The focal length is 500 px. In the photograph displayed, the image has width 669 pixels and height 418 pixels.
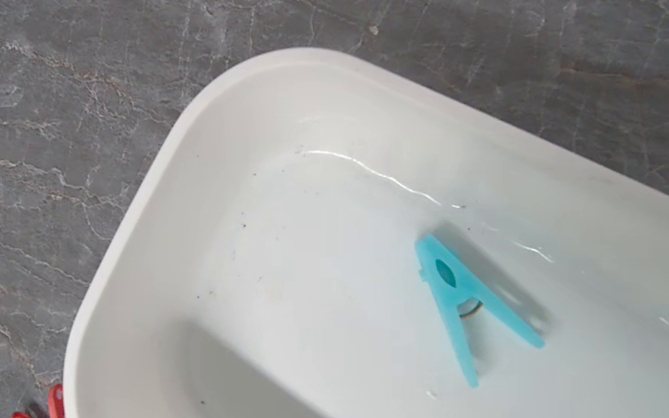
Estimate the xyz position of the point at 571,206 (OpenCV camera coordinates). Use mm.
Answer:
(78, 0, 191)

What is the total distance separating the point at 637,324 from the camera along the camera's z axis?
20.6 cm

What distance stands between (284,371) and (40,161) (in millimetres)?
169

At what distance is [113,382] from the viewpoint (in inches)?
6.64

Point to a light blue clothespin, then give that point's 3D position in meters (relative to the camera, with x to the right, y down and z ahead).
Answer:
[468, 298], at (0.049, 0.032, 0.203)

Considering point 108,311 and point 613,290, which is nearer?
point 108,311

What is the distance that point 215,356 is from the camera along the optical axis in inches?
8.55

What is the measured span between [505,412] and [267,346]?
0.314ft

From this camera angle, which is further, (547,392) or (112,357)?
(547,392)

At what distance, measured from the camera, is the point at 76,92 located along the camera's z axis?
0.831 ft

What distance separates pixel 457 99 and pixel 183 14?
0.141 meters

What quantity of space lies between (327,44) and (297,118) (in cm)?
5.3

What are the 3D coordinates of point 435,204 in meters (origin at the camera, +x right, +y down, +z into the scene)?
(0.039, -0.001, 0.220)

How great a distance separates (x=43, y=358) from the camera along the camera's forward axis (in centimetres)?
23.0

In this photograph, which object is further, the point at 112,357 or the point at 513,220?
the point at 513,220

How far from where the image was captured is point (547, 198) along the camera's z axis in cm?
19.6

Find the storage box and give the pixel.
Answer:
[130,239]

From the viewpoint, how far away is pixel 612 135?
0.224 meters

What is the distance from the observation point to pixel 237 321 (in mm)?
219
